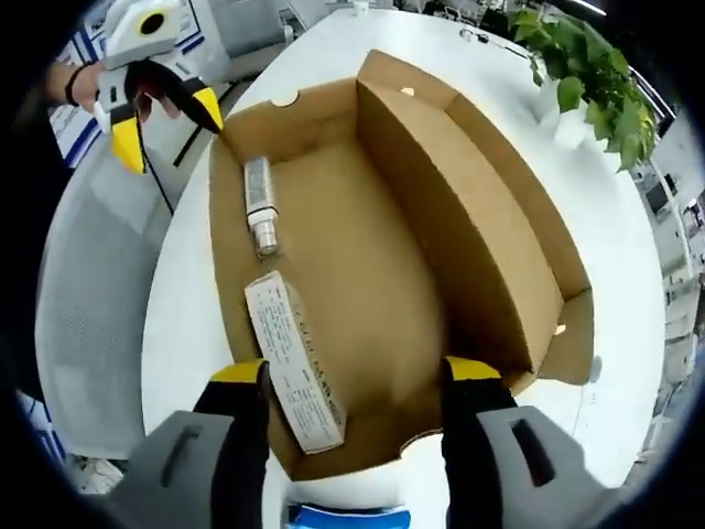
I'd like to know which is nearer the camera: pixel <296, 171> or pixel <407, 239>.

pixel <407, 239>

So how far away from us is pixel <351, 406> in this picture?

roughly 16 cm

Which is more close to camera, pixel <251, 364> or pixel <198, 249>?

pixel <251, 364>

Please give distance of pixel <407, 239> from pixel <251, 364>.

roughly 17 cm

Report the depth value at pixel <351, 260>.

roughly 21 cm

